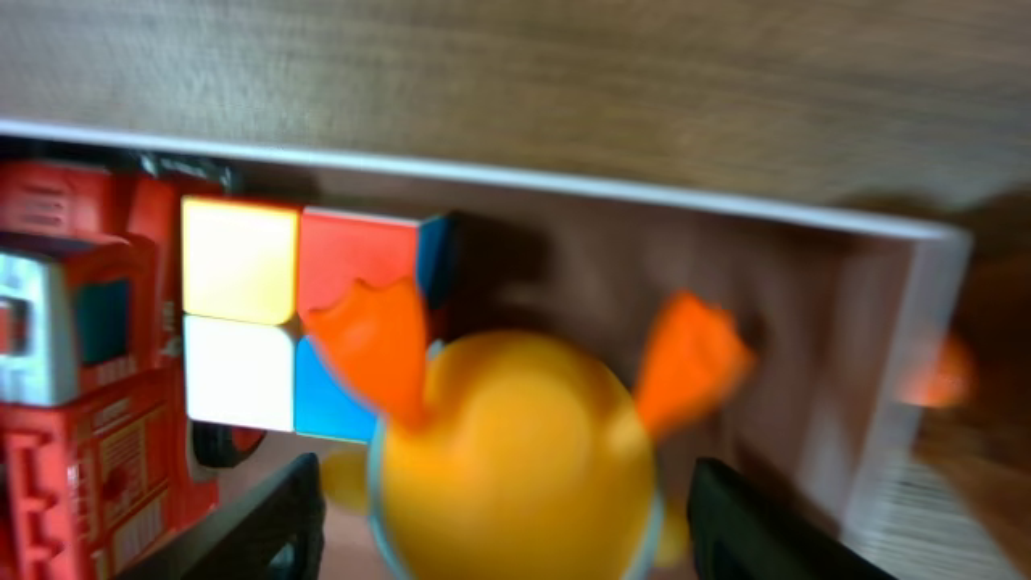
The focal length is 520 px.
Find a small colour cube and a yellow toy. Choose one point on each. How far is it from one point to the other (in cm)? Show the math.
Small colour cube: pixel (237, 234), depth ~ 10.6 cm
Yellow toy: pixel (503, 482), depth ~ 10.1 cm
Difference in the image plane ~ 7.3 cm
Depth difference = 10.6 - 10.1 = 0.5 cm
Total distance = sqrt(difference in the image plane**2 + depth difference**2) = sqrt(7.3**2 + 0.5**2) = 7.3 cm
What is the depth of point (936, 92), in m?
0.141
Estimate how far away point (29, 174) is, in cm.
10.4
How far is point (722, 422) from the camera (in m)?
0.164
